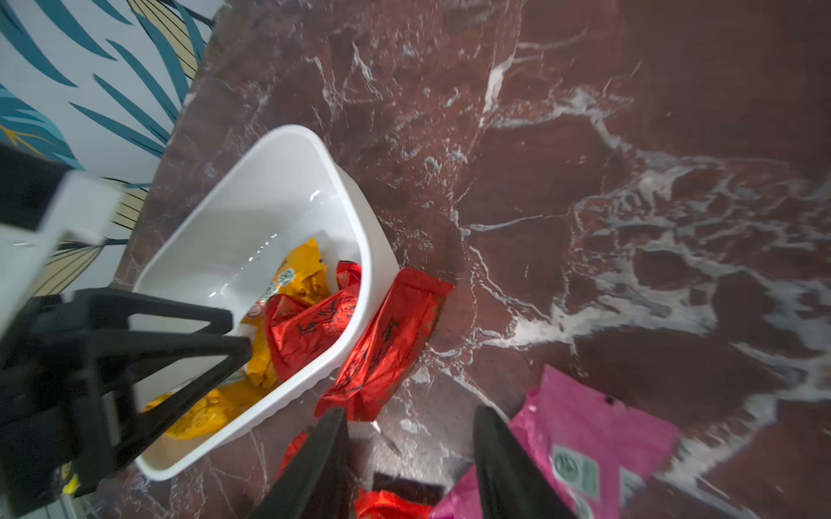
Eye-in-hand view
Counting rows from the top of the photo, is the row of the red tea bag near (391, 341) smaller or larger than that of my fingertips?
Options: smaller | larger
smaller
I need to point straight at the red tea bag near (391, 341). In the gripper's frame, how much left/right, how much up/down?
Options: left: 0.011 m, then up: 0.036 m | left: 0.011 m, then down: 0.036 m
left: 0.011 m, then down: 0.036 m
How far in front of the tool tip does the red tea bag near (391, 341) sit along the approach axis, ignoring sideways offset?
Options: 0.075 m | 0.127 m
0.075 m
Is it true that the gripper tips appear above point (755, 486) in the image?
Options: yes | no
yes
